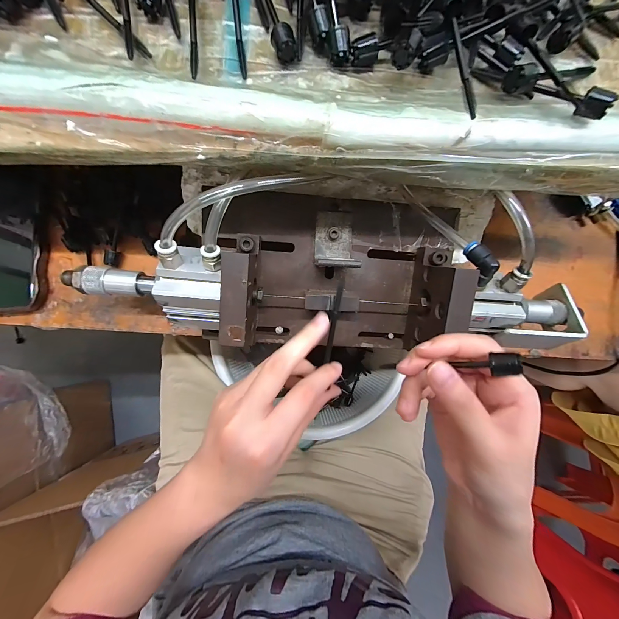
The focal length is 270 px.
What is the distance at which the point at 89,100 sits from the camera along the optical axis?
0.502 feet

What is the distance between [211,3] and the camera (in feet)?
0.59

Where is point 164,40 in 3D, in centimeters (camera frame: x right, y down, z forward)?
(-9.6, -17.8, 17.7)

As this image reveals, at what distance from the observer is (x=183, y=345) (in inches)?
17.99

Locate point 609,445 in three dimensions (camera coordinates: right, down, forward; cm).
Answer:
(58.4, 26.5, 52.2)

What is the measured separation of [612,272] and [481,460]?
362 millimetres

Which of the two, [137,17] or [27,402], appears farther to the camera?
[27,402]

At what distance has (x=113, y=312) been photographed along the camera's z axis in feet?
0.94

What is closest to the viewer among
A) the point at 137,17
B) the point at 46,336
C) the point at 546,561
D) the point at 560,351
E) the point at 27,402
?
the point at 137,17

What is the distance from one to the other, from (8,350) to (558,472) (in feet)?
6.93

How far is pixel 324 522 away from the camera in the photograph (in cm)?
32.2

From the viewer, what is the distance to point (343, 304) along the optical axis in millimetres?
246

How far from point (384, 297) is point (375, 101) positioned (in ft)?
0.53

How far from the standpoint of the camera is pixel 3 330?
36.35 inches

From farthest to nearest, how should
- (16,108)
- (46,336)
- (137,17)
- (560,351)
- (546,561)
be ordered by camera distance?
1. (46,336)
2. (546,561)
3. (560,351)
4. (137,17)
5. (16,108)

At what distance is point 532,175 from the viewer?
0.19 m

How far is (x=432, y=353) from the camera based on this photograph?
0.560 ft

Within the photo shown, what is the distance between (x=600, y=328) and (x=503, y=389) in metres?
0.28

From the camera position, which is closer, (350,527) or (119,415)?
(350,527)

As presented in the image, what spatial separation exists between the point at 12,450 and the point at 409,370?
2.688ft

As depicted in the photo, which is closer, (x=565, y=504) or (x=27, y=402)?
(x=27, y=402)

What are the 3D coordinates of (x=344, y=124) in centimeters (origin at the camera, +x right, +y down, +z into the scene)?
(2.1, -11.2, 16.2)

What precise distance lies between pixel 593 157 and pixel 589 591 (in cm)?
99.6
